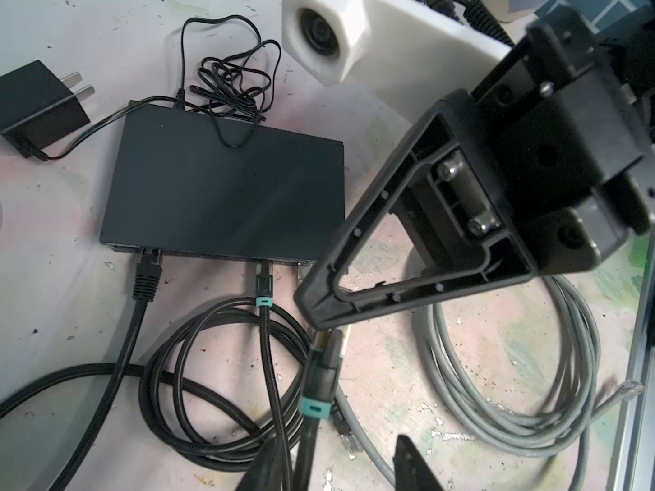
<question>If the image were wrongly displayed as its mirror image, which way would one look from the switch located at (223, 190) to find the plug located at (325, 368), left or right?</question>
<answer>Left</answer>
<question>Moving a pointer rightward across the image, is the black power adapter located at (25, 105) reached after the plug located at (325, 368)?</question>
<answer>No</answer>
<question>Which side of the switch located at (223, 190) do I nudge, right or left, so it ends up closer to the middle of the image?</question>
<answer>Left</answer>
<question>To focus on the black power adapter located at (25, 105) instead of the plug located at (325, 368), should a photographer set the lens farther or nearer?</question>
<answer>Farther</answer>
